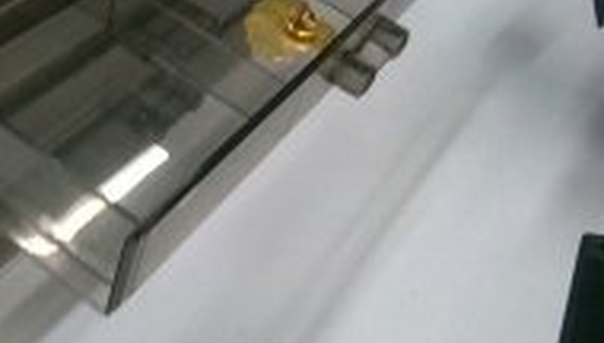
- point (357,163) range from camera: 12 inches
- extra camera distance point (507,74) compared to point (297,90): 9 inches
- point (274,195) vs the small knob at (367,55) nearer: The small knob at (367,55)
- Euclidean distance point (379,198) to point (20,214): 7 inches
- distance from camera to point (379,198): 12 inches
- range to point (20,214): 6 inches
